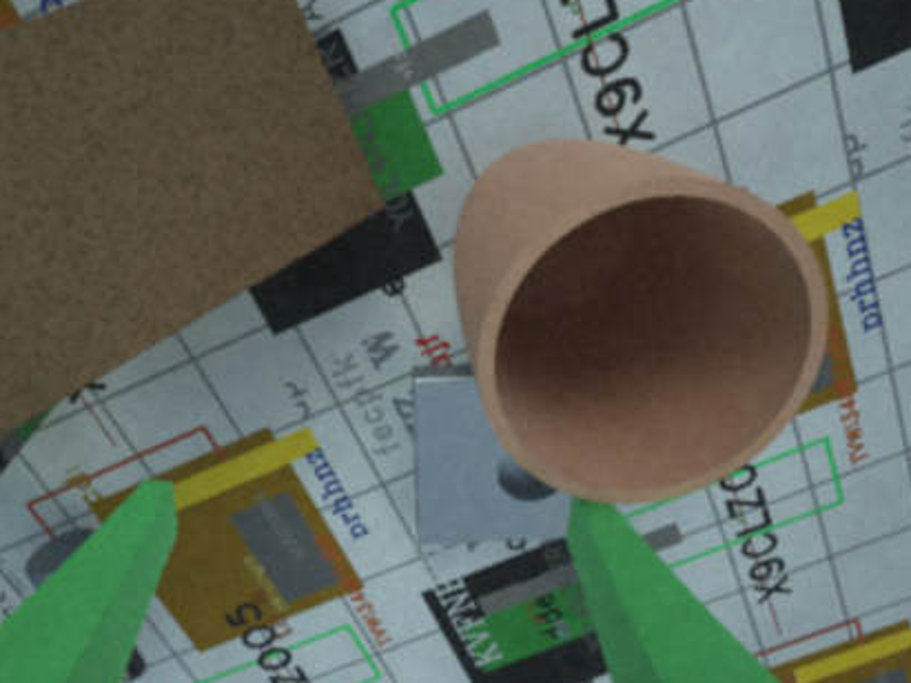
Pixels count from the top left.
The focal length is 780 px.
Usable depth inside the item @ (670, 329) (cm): 9
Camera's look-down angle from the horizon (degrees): 67
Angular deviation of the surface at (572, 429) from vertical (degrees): 1
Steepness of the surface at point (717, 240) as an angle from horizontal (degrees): 88
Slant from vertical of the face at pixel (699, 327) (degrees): 3
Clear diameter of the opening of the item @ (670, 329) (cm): 6
